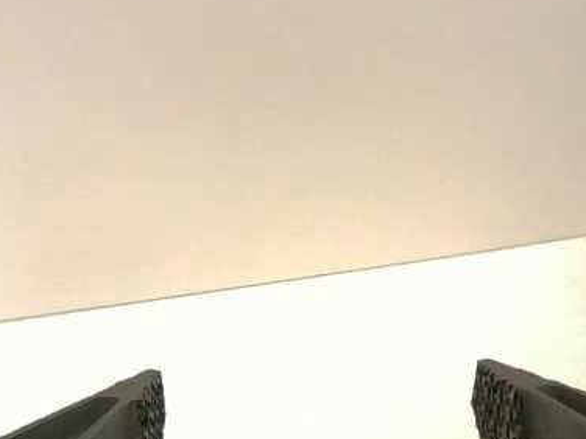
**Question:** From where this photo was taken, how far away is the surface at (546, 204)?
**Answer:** Maybe 72.2cm.

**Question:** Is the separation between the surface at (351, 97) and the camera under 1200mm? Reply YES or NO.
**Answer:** YES

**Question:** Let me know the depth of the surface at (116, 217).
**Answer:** Close to 57.0cm.

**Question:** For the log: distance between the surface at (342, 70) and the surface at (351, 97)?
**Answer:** Estimated: 2.6cm.

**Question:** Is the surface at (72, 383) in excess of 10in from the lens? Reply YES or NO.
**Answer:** YES

